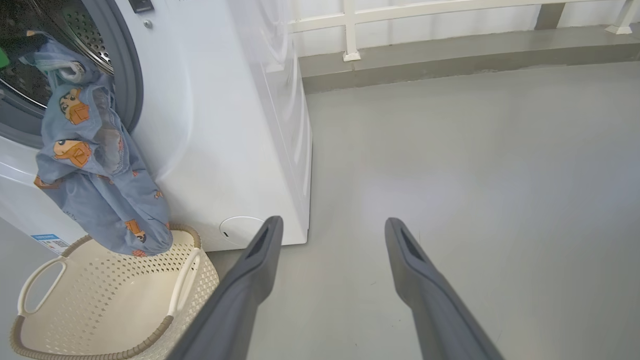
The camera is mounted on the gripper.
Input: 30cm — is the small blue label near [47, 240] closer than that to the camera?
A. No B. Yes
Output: A.
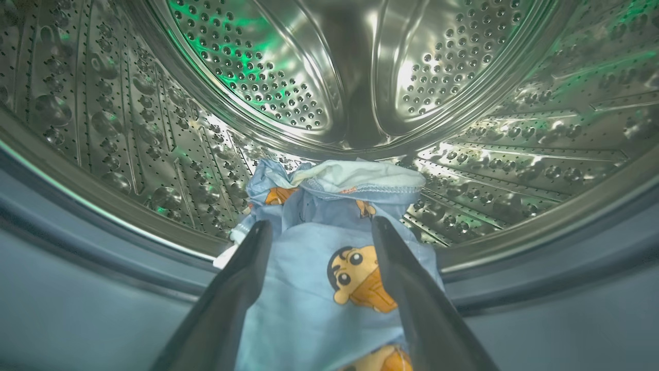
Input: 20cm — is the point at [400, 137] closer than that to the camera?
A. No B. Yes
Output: A.
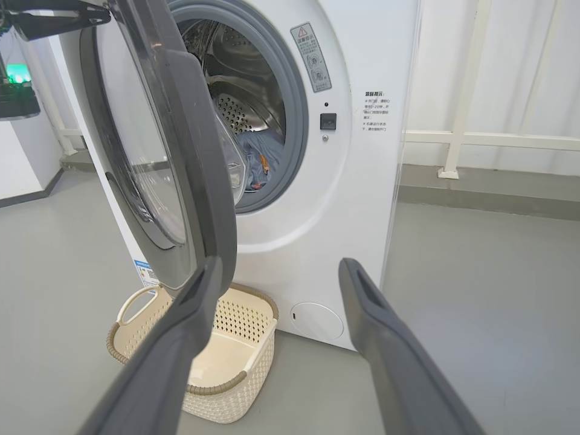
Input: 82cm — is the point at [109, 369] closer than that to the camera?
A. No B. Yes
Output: B.
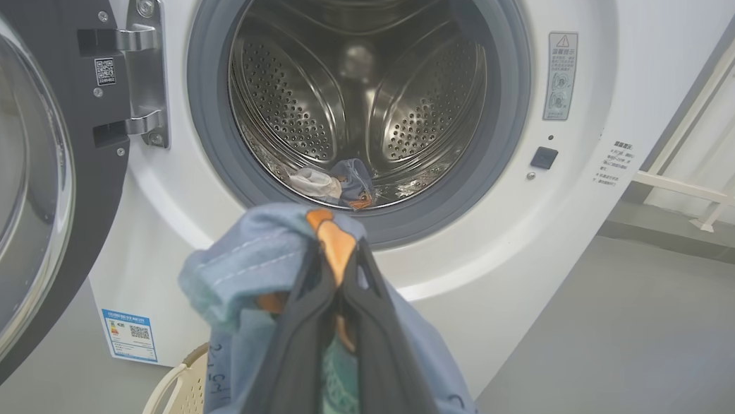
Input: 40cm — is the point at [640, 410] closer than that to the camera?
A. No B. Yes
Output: A.
